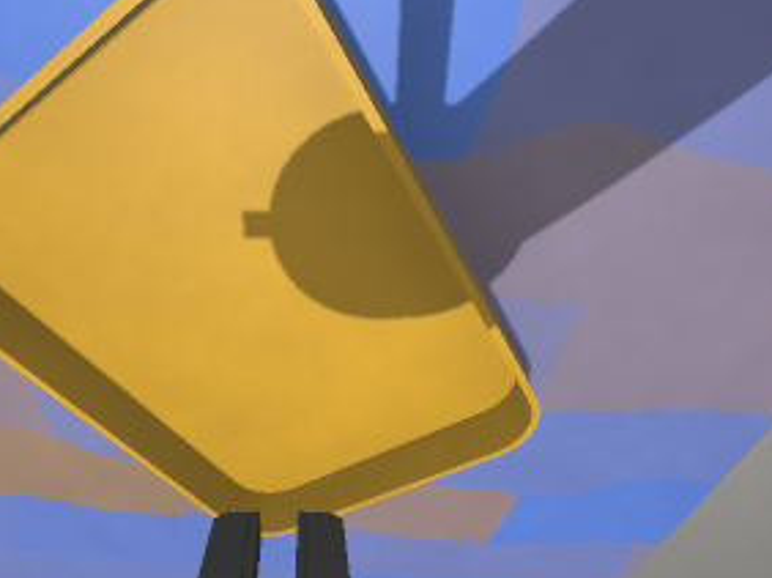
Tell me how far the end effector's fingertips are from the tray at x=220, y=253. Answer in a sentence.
The tray at x=220, y=253 is 12.8 centimetres away.

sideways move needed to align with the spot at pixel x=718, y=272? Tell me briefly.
16.5 centimetres right or so.

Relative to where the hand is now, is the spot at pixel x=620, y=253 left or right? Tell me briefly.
Hmm, right.

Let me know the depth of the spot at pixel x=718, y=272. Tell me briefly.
Estimated at 21.2 centimetres.

